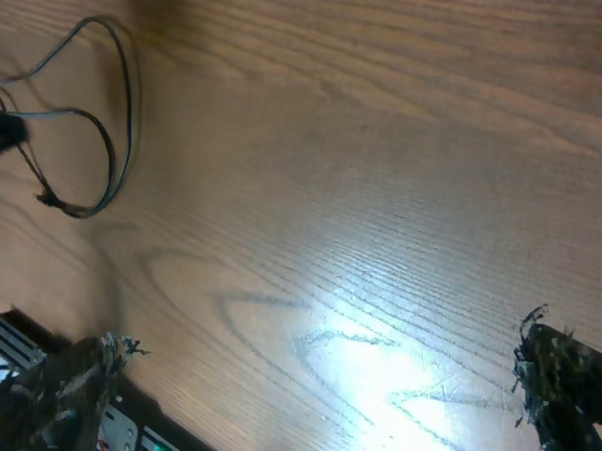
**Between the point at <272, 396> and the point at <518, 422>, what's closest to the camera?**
the point at <518, 422>

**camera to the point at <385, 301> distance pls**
33.5 centimetres

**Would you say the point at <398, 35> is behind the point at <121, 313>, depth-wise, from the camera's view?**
no

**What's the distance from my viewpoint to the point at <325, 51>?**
34.0 centimetres

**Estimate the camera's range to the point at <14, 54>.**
53.8 centimetres

